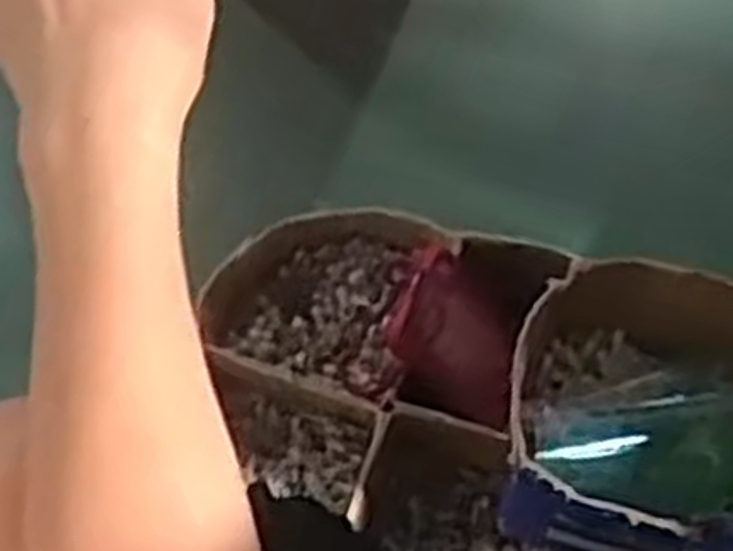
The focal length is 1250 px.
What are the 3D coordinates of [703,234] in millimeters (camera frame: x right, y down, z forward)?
(291, -35, 1076)

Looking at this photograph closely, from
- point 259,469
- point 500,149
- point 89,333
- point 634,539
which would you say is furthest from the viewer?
point 500,149

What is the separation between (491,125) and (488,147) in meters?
0.020

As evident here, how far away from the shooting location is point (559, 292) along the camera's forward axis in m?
0.702

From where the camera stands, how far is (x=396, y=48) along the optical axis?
1062mm

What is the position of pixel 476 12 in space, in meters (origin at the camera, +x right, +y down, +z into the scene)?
(0.096, -0.228, 1.092)

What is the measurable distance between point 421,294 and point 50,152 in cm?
41.3

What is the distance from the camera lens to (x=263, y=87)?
1058 millimetres

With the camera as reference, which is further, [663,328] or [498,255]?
[498,255]

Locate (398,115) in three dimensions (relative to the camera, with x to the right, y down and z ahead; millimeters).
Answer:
(26, -131, 1030)

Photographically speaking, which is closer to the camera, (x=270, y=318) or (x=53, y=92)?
(x=53, y=92)

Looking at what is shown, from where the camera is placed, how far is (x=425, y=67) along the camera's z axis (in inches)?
41.56

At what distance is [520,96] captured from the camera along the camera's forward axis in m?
1.002

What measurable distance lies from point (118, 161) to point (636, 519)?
338 mm

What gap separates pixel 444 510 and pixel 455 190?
324 millimetres

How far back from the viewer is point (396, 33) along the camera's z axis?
1.069 meters

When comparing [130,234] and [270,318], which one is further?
[270,318]

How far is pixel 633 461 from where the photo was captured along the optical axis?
2.164ft

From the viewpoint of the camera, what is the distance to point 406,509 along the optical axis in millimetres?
842

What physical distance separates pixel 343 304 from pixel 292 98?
0.870 feet

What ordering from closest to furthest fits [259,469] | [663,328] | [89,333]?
1. [89,333]
2. [663,328]
3. [259,469]

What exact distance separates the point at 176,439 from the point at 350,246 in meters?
0.499

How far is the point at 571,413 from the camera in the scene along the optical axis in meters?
0.662
